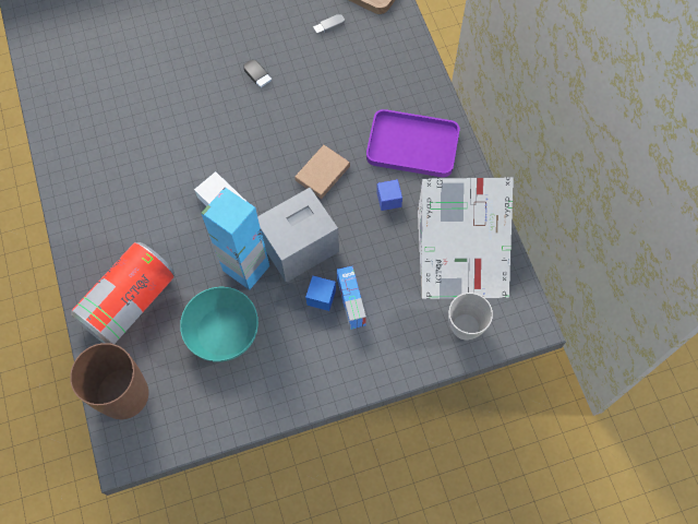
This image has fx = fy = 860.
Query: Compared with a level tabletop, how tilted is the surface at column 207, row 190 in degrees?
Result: 1 degree
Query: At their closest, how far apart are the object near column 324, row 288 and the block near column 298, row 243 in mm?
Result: 21 millimetres
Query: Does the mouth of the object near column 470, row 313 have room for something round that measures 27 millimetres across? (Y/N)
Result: Y
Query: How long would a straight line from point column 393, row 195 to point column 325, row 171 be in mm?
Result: 102 millimetres
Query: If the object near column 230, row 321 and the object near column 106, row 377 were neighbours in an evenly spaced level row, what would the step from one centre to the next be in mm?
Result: 143 millimetres
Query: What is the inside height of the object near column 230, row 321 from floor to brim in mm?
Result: 33 millimetres
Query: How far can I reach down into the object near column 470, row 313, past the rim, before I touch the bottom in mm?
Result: 52 millimetres
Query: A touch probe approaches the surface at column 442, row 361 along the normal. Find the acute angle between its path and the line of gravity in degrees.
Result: 0 degrees
